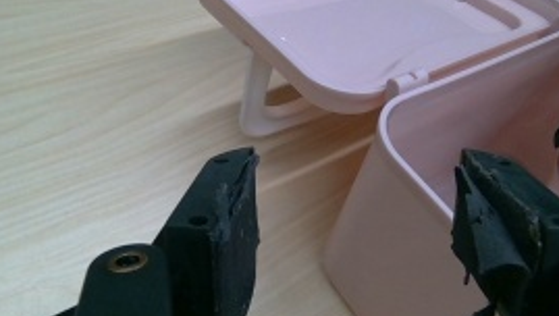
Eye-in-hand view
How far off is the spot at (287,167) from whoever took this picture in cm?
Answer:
32.0 cm
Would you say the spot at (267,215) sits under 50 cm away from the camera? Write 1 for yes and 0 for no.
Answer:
1
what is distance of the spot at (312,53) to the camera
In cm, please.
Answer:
26.3 cm
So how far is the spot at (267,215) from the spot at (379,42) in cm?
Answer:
13.1 cm
